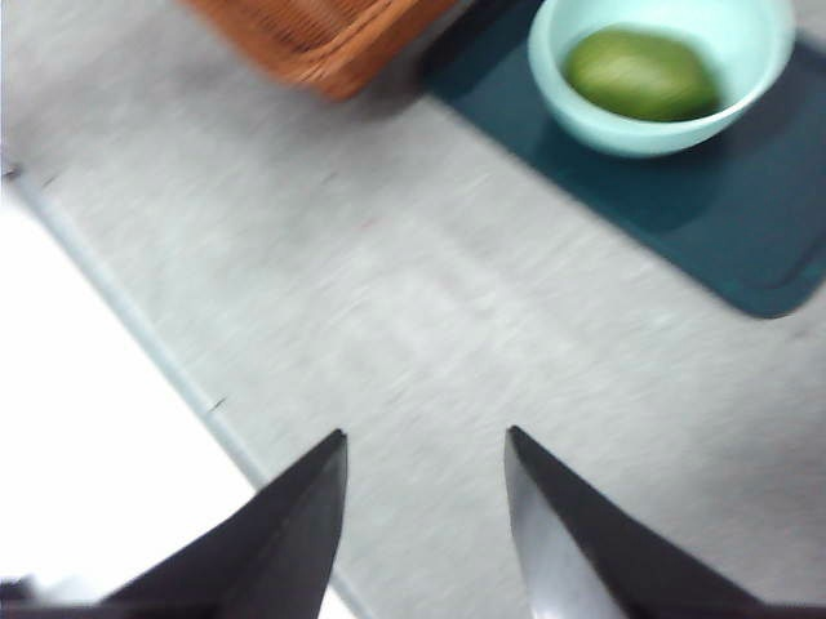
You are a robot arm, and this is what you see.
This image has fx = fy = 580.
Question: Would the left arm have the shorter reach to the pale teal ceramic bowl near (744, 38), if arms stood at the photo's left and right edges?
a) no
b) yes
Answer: a

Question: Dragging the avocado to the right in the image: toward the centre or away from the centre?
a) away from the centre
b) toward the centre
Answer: a

